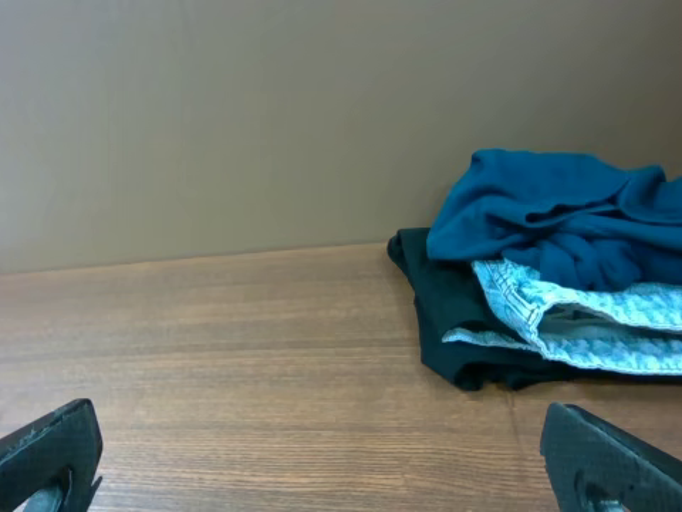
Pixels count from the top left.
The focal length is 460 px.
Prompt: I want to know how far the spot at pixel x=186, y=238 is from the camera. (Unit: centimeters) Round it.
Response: 66

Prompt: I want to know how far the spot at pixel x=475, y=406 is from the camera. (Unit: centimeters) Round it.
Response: 35

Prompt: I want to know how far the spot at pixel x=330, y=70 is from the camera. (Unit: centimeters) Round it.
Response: 53

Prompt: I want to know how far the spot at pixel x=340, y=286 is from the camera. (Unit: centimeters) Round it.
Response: 54

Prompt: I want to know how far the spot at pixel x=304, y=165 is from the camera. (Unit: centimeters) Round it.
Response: 59

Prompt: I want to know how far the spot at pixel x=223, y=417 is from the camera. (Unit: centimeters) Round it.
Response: 37

